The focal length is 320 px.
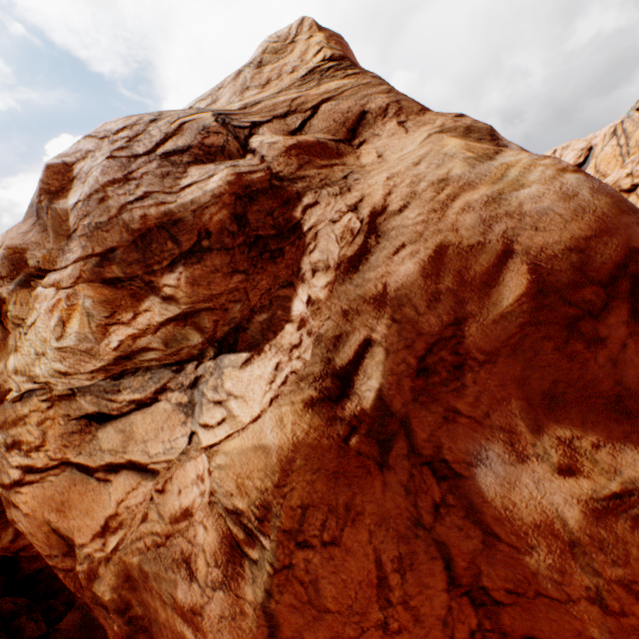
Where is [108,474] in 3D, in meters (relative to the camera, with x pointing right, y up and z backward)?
(-5.40, -3.97, -8.16)

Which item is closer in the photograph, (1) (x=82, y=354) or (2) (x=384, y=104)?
(1) (x=82, y=354)

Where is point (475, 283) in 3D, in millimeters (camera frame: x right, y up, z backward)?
(3343, 780, -6836)

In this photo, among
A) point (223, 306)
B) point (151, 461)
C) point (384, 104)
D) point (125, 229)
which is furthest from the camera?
point (384, 104)

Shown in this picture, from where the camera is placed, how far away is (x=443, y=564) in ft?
20.7

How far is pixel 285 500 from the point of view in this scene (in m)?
6.37

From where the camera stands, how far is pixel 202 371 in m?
8.69

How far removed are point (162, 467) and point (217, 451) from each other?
1.85 m

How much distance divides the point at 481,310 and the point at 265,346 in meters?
5.36

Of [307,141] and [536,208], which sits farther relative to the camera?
[307,141]

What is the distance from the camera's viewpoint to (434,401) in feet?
23.0

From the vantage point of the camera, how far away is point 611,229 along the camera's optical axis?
6.39 meters

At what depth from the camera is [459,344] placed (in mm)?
6973

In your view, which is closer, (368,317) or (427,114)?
(368,317)

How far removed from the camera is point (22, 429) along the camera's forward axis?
370 inches

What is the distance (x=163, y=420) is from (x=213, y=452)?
82.1 inches

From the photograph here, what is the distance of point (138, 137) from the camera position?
11.5 meters

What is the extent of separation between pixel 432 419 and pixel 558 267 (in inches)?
159

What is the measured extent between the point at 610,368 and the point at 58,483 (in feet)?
43.9

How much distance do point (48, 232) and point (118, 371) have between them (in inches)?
272

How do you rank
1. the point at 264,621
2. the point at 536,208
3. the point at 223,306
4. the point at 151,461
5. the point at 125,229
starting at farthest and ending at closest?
1. the point at 125,229
2. the point at 223,306
3. the point at 151,461
4. the point at 536,208
5. the point at 264,621

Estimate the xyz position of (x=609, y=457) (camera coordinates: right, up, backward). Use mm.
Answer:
(5596, -2668, -6164)

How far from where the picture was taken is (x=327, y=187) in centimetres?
960
